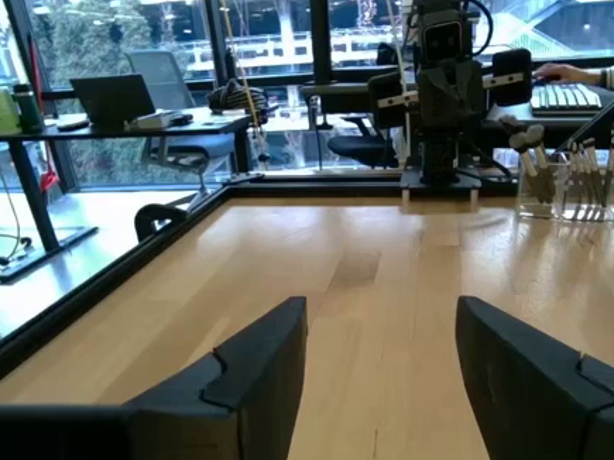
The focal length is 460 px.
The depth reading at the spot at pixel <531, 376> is 7 cm.
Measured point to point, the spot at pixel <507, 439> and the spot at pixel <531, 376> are 2 cm apart.
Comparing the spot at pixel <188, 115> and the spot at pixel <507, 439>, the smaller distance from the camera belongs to the spot at pixel <507, 439>.
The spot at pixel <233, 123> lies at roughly 221 cm from the camera.
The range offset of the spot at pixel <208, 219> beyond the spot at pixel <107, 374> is 34 cm.
